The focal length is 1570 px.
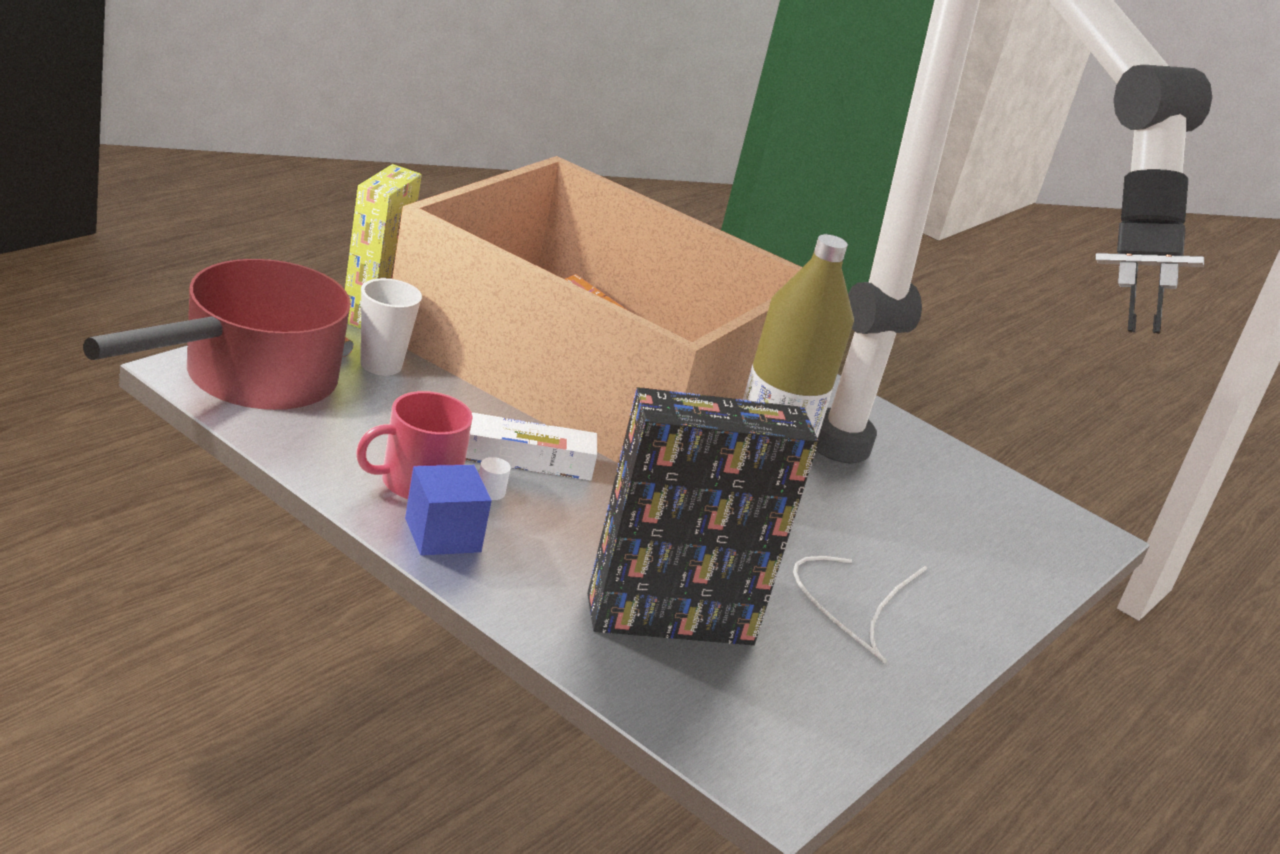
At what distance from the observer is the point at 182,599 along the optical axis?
7.978ft

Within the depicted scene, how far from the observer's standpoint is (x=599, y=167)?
4.302 m

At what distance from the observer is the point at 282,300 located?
5.859ft

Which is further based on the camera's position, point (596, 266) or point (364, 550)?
point (596, 266)

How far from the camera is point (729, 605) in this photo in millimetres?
1467

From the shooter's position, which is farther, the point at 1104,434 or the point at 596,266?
the point at 1104,434

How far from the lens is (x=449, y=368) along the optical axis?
1.821 meters

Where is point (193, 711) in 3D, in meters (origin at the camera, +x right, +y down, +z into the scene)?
(-0.635, 0.404, 2.230)

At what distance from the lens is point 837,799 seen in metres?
1.337

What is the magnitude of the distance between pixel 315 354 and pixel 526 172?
41.9 cm

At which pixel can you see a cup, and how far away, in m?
(387,324), 1.744 m

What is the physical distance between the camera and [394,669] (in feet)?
7.861

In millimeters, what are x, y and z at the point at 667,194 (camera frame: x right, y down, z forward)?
(75, -637, 4301)

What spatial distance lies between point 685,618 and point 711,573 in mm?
56

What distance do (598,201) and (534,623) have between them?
70.6 centimetres

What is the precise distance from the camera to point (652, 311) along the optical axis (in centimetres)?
199.4

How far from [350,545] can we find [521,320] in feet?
1.152

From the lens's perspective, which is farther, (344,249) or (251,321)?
(344,249)

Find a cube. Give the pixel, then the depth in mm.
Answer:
(447,509), 1490 mm
